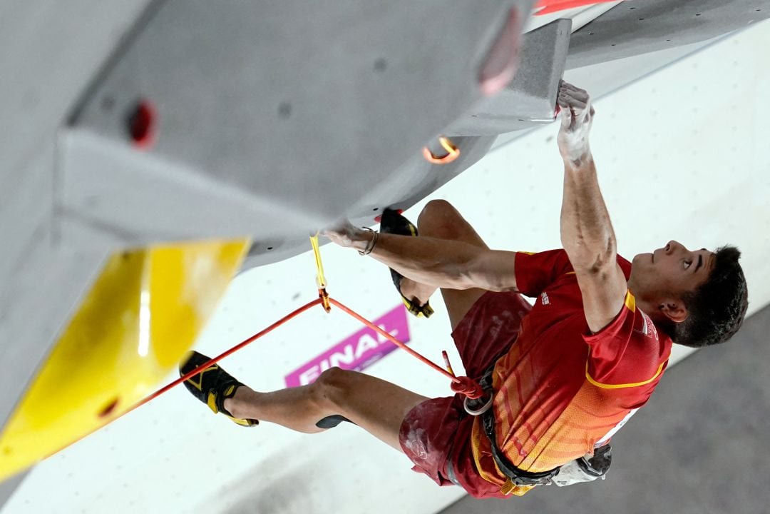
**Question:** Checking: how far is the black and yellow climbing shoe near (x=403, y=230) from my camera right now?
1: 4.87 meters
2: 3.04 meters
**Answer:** 2

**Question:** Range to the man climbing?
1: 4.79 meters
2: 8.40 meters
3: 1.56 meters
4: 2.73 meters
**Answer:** 4

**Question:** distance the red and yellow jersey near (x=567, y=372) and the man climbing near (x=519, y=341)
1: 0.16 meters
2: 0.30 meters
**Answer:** 1

